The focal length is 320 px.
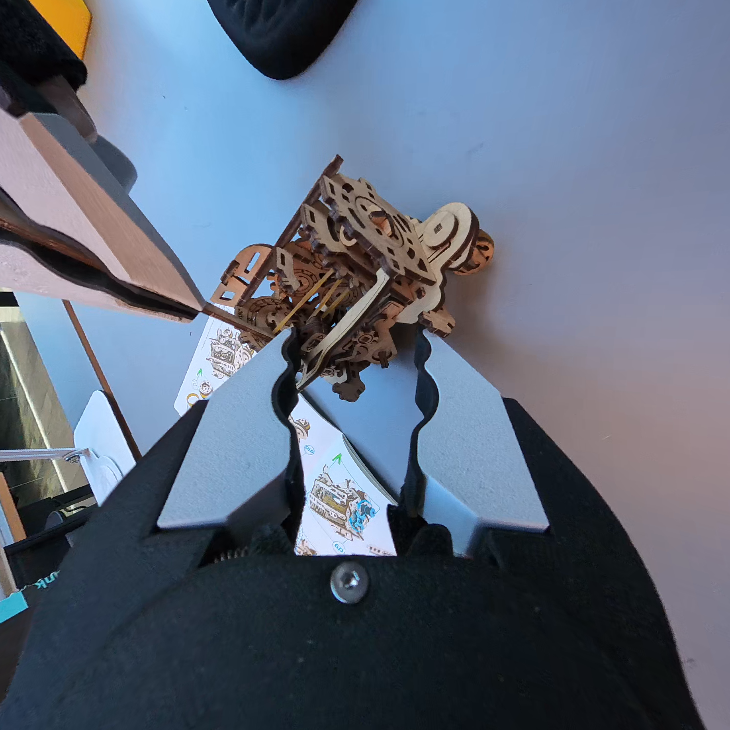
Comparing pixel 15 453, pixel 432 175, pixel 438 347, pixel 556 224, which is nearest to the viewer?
pixel 438 347

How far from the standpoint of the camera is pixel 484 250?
141 millimetres

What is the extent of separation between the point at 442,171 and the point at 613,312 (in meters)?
0.10

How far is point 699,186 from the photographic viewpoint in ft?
0.37

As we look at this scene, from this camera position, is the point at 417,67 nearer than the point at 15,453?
Yes

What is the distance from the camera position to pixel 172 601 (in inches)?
1.91

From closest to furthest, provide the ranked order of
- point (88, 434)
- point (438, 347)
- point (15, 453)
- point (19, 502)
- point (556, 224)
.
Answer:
point (438, 347), point (556, 224), point (15, 453), point (88, 434), point (19, 502)

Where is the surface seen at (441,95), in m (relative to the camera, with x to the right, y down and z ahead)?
(0.036, -0.128, 0.150)

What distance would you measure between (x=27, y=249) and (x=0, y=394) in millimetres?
5670

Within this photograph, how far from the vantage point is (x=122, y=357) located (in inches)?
14.27

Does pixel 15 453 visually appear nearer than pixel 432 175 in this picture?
No

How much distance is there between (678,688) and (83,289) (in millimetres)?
163

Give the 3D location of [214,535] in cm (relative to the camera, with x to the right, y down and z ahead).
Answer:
(-2.9, 3.2, 6.1)

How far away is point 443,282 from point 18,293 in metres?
0.73

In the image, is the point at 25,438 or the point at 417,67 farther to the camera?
the point at 25,438

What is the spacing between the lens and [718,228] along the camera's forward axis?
11.3 cm

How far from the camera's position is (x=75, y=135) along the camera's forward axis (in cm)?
8.9

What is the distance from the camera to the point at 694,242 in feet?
0.38

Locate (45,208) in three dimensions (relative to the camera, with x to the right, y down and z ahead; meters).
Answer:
(-0.091, -0.044, 0.089)

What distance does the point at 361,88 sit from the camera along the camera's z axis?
0.17m

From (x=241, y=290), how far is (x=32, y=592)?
0.761 feet

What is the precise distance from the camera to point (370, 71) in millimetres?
165

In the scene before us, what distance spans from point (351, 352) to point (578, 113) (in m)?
0.13
